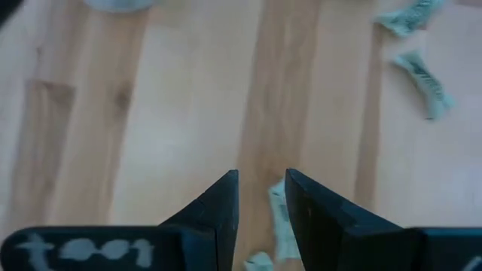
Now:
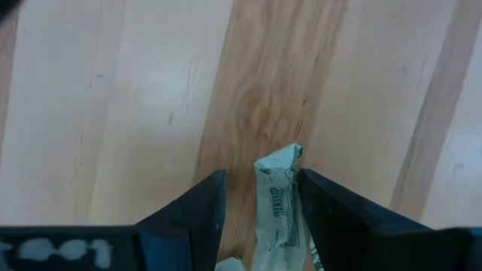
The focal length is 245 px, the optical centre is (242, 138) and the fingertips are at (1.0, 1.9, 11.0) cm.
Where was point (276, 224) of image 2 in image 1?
[287, 226]
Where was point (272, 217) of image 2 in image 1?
[283, 221]
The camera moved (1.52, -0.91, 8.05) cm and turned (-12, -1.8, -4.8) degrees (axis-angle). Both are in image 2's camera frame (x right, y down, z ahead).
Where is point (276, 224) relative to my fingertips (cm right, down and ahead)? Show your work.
Match in image 1: (287, 226)
Lens distortion: small
Corrected for the turn = (287, 226) rotated by (12, 1.8, 4.8) degrees = (287, 175)
Disparity in y = 175 - 224 = -49 px
Pixels from centre = 175 - 138 = 37 px
Depth = (focal length · move down - pixels from centre · move ahead) / disparity = (245 · (-0.91) - 37 · 8.05) / (-49) = (-222.95 - 297.85) / (-49) = -520.8 / (-49) = 10.6 cm
Right of the camera = (x - centre x) · depth / focal length = (276 - 242) · 10.6 / 245 = 1.5 cm
Down from the camera = (y - centre y) · depth / focal length = (224 - 138) · 10.6 / 245 = 3.7 cm
Offset = (right, down, depth) - fingertips = (1.5, 3.7, 10.6) - (1.0, 1.9, 11.0) = (0.5, 1.8, -0.4) cm
Between the fingers? maybe
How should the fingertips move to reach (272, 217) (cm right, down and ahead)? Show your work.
Match in image 1: (283, 221)
Lens distortion: small
Corrected for the turn = (283, 221) rotated by (12, 1.8, 4.8) degrees = (284, 170)
Disparity in y = 170 - 217 = -47 px
Pixels from centre = 170 - 138 = 32 px
Depth = (focal length · move down - pixels from centre · move ahead) / disparity = (245 · (-0.91) - 32 · 8.05) / (-47) = (-222.95 - 257.6) / (-47) = -480.55 / (-47) = 10.2 cm
Right of the camera = (x - centre x) · depth / focal length = (272 - 242) · 10.2 / 245 = 1.2 cm
Down from the camera = (y - centre y) · depth / focal length = (217 - 138) · 10.2 / 245 = 3.3 cm
Offset = (right, down, depth) - fingertips = (1.2, 3.3, 10.2) - (1.0, 1.9, 11.0) = (0.2, 1.4, -0.8) cm
Between the fingers? maybe
